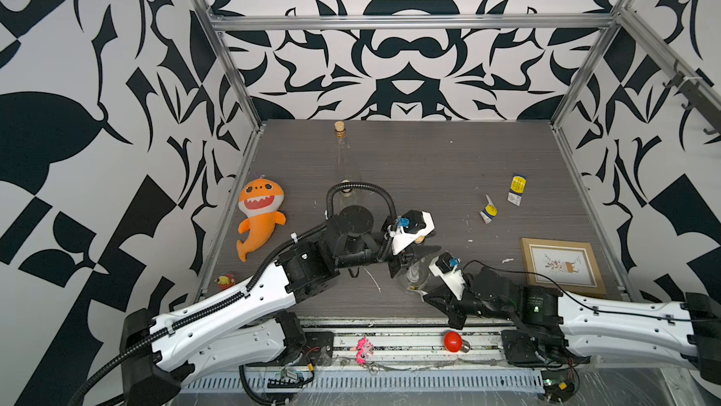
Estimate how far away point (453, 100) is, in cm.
118.7
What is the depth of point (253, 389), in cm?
70.8
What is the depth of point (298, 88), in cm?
114.3
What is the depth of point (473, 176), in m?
1.075
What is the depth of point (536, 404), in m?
0.694
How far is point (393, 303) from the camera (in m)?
0.826
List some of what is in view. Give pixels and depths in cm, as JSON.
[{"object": "circuit board", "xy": [558, 385], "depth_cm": 71.8}, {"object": "green circuit board", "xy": [290, 378], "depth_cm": 69.4}, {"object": "white slotted cable duct", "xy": [327, 381], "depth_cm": 71.7}, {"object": "pink clip", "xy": [365, 349], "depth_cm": 74.9}, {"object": "red ball knob", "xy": [453, 342], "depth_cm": 73.7}]
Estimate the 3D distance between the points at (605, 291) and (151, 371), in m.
0.955
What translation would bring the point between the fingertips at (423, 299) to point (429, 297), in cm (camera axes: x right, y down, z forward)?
1.1, -1.2, -1.9
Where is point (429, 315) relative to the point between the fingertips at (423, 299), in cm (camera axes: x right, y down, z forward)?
2.1, 7.0, 6.5
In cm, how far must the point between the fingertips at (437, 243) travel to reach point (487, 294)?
12.6
